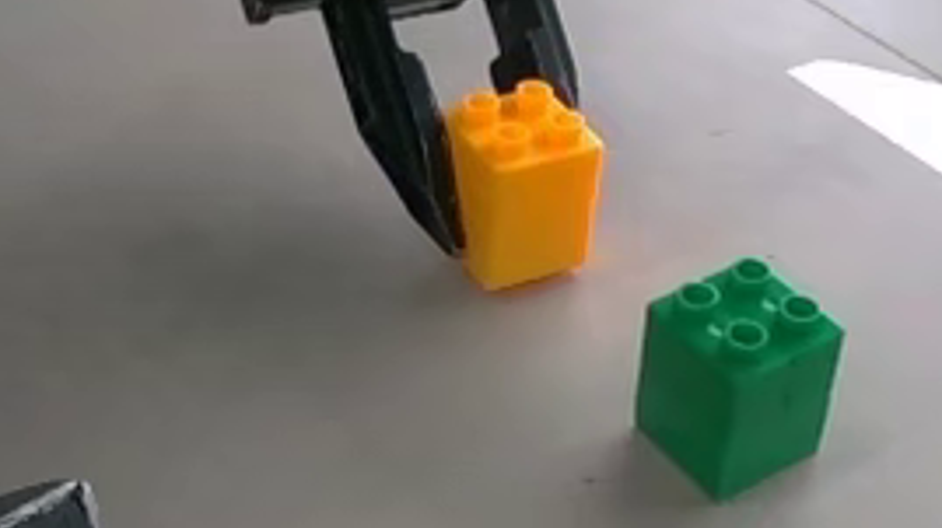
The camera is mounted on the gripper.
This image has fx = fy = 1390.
Question: After rotating the image a quarter turn to the right, would the yellow cube at (527, 155) sit below or above the green cube at (737, 358)?
Answer: Above

Question: Reading the objects left to right like words in a sentence, does the green cube at (737, 358) come after or before the yellow cube at (527, 155)?
Answer: After

